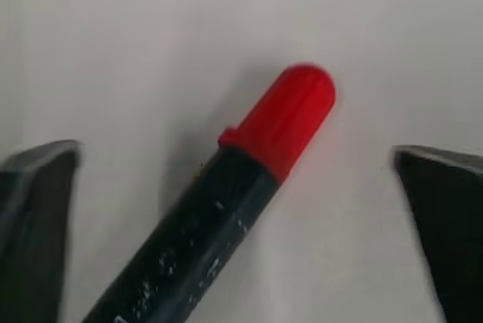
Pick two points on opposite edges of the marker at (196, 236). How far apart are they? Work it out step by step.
Physical span ≈ 1.8 cm
Edge pixels: (167, 214), (227, 259)
Apparent span = √((227 − 167)² + (259 − 214)²) = 75 px
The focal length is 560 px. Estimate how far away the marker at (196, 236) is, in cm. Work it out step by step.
Distance = focal length × physical span ÷ apparent span = 560 × 1.8 ÷ 75 = 13.4 cm
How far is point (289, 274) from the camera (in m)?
0.15
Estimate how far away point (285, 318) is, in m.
0.14
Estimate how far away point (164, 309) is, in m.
0.13
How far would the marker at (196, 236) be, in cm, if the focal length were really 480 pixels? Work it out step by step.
Distance = focal length × physical span ÷ apparent span = 480 × 1.8 ÷ 75 = 11.5 cm
